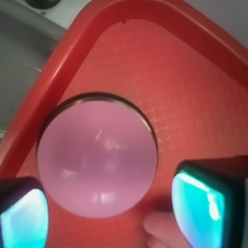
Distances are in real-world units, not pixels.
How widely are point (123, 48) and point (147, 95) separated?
3.9cm

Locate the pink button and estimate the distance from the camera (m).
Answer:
[96,165], 0.096 m

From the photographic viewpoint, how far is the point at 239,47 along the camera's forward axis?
0.125 m

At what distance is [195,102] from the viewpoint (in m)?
0.135

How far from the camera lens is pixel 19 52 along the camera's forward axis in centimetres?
16.9

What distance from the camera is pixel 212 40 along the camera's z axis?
0.123 m

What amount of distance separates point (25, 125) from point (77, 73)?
0.170 ft

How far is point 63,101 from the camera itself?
0.360 ft

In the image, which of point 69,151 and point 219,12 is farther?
point 219,12

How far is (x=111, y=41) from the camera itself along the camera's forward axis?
0.125m

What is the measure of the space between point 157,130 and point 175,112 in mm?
19

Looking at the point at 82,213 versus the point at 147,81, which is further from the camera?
the point at 147,81

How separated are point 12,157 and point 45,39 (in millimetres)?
92

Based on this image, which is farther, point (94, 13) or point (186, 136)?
point (186, 136)

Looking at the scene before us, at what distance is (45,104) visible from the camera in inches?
4.35

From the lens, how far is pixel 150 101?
0.130 m

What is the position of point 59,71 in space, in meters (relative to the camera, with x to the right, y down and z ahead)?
(-0.041, -0.034, 0.107)

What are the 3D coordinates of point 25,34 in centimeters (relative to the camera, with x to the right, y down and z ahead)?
(-8.2, -7.5, 13.3)
